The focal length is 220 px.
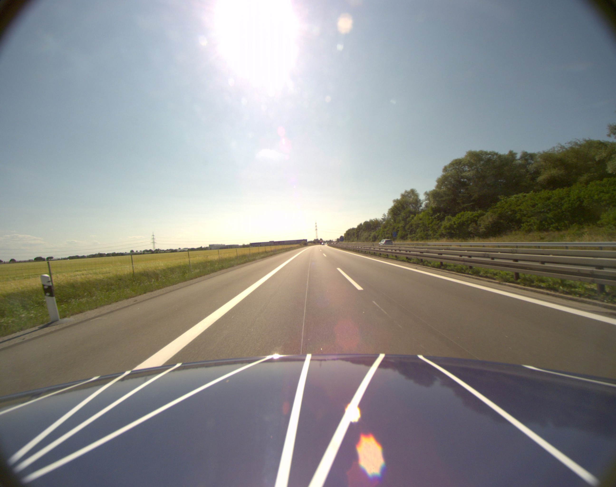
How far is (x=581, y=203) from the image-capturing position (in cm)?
2191

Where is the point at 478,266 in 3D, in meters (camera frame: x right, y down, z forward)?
(6.29, 0.77, 8.03)

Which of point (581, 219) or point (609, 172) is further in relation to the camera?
point (609, 172)

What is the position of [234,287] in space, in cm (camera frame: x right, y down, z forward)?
(-296, 163, 856)

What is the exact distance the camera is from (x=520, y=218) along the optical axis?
2843 centimetres

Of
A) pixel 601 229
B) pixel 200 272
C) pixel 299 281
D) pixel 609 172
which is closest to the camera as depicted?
pixel 299 281

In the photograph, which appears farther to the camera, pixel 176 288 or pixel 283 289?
pixel 176 288

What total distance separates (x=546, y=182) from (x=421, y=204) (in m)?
39.0

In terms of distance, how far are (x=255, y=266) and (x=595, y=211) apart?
33283 millimetres

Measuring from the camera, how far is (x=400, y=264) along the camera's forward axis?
14316 mm

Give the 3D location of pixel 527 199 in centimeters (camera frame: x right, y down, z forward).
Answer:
(2872, -603, 2841)

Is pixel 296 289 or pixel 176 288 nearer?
pixel 296 289

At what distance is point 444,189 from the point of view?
4564 centimetres

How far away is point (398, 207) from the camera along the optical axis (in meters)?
72.4

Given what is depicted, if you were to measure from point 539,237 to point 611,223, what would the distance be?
5355mm

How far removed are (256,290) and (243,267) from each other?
842 cm

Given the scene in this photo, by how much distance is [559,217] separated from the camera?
2312 cm

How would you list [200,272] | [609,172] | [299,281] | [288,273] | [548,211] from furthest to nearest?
[609,172] → [548,211] → [200,272] → [288,273] → [299,281]

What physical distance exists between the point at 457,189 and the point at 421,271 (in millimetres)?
39556

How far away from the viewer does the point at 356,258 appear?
1997 centimetres

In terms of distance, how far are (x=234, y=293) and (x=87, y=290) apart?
6.39 m

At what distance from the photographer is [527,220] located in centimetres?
2703

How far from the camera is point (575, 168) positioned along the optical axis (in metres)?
39.0
